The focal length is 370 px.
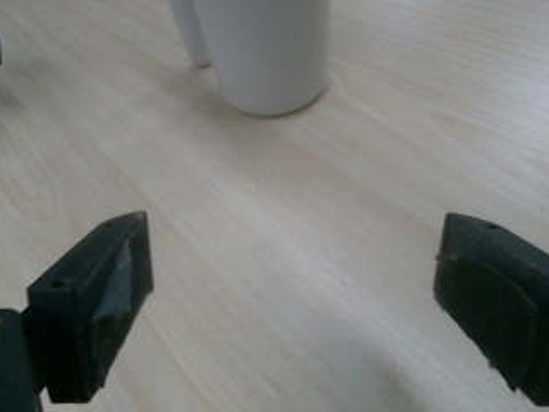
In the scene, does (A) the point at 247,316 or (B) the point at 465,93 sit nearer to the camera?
(A) the point at 247,316

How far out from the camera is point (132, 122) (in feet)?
0.78

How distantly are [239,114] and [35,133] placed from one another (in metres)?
0.14

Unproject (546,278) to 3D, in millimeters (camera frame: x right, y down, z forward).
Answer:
(48, 13, 68)

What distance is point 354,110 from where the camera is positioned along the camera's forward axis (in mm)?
217

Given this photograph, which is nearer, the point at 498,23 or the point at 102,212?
the point at 102,212

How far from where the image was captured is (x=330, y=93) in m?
0.23

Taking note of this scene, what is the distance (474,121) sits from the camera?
201mm

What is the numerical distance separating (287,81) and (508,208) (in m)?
0.12

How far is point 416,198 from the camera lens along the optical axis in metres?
0.18

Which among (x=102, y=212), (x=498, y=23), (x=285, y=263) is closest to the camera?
(x=285, y=263)

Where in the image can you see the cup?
[265, 55]

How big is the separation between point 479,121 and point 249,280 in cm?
14.7

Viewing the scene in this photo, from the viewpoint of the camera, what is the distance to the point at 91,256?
0.07 metres

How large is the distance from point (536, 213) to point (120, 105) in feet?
0.80

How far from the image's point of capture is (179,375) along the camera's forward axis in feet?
0.46

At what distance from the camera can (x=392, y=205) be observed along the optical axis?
175mm

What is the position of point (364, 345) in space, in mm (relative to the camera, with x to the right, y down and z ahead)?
(33, 52, 140)
